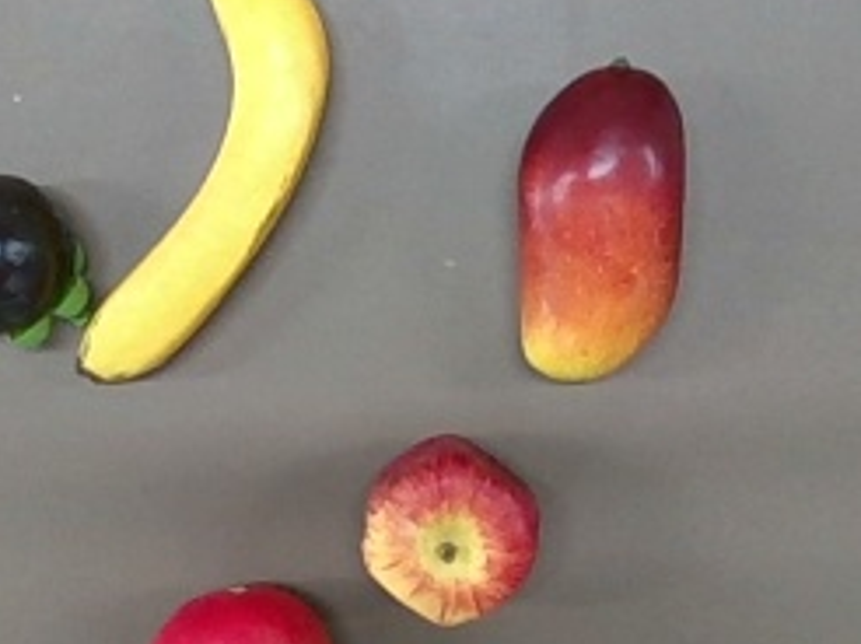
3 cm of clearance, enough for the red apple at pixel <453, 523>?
No

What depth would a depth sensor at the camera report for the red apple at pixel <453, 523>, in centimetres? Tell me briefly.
Roughly 51.3 cm from the viewpoint.

